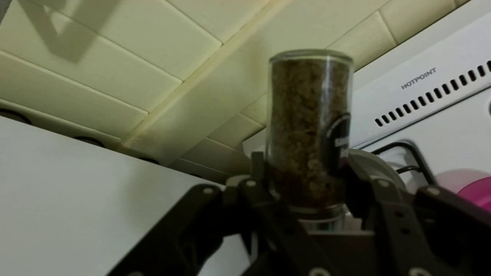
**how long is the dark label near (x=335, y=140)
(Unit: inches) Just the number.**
1.0

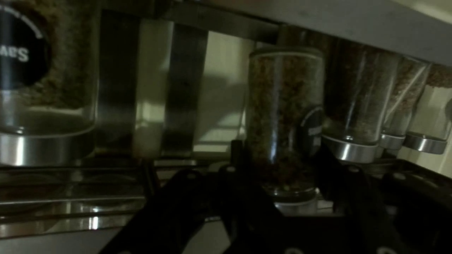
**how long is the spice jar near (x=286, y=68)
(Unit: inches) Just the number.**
3.1

